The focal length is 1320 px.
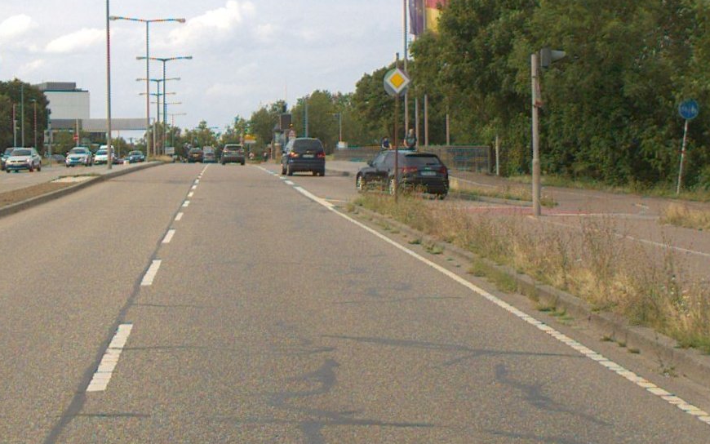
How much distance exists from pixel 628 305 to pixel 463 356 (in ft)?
6.23

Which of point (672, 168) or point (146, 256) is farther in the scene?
point (672, 168)

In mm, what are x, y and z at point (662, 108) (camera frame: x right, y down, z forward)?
(9825, -3469, 43065)

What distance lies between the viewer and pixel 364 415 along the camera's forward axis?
771 cm

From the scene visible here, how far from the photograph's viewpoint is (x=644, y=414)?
796cm

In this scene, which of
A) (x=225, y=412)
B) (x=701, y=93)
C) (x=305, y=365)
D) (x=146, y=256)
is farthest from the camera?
(x=701, y=93)

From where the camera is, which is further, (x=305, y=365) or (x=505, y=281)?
(x=505, y=281)

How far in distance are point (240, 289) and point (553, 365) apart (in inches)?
197

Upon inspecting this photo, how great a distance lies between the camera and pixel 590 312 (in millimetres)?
11685

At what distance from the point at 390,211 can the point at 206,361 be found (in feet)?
53.4

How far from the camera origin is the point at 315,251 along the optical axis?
1854 centimetres

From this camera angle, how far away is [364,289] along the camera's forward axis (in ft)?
46.4

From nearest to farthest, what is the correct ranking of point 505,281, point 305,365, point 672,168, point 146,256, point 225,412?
point 225,412 → point 305,365 → point 505,281 → point 146,256 → point 672,168

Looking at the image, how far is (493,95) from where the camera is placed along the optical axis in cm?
4976

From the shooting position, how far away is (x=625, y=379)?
920 centimetres

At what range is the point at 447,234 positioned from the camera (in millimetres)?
18990

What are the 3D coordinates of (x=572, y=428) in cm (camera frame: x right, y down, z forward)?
(121, 109, 757)

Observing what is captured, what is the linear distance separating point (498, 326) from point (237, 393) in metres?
3.77

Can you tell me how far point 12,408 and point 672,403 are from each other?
3.97 metres

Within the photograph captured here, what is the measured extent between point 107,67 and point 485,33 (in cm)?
2158

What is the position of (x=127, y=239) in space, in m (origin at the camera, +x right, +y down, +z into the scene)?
(-3.54, 0.27, 20.36)

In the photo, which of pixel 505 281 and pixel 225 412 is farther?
pixel 505 281

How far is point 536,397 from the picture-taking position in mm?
8354
